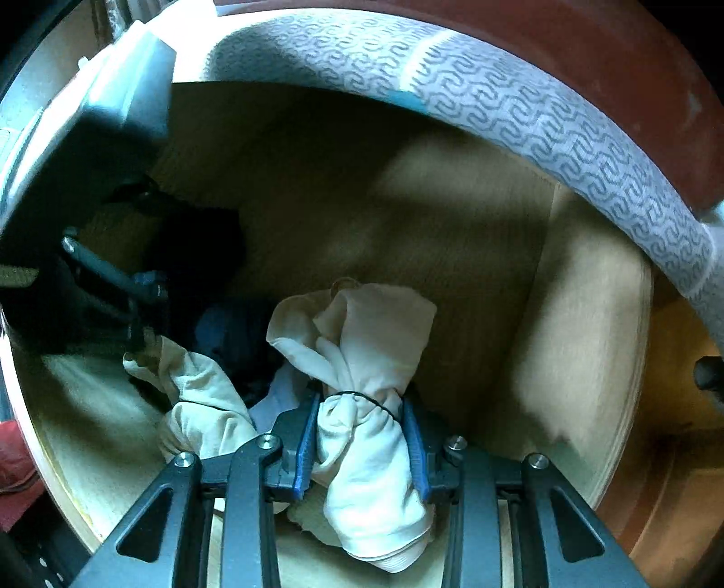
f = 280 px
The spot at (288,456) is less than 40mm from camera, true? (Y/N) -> N
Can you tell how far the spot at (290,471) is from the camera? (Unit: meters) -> 0.068m
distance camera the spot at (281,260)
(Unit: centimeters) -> 18.7cm
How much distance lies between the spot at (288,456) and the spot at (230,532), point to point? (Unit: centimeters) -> 3.2cm
